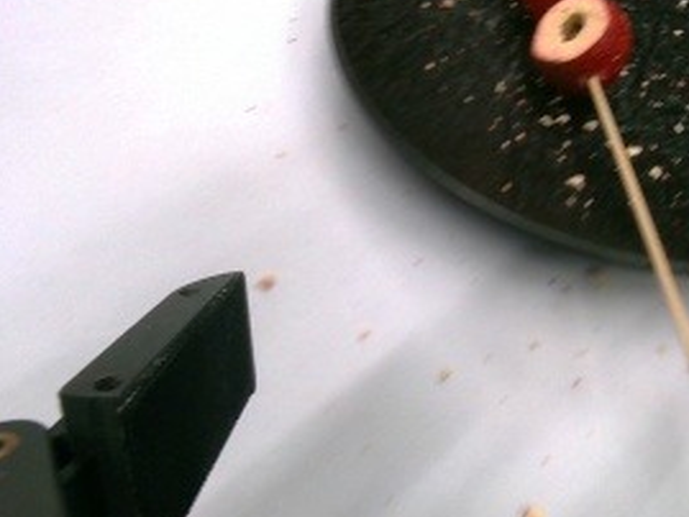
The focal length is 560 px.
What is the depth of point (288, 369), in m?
0.146
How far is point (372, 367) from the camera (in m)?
0.148
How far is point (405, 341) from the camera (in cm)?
15.3
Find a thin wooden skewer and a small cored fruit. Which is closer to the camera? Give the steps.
Thin wooden skewer: pixel (656, 257), depth: about 14.5 cm
Small cored fruit: pixel (582, 42), depth: about 17.7 cm
Depths: 14.5 < 17.7
Closer to the camera: thin wooden skewer
